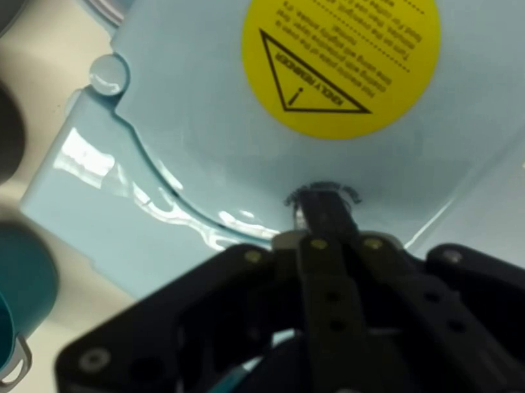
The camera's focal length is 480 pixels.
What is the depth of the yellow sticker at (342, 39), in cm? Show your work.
Physical span ≈ 6.5 cm
Opposite edges: (242, 39), (440, 39)
Span in the image = 440 - 242 = 198 px
Distance = focal length · physical span / span in the image = 480 · 6.5 / 198 = 15.8 cm
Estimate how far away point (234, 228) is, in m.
0.18
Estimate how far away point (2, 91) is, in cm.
40.3
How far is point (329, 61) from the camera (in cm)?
16.2
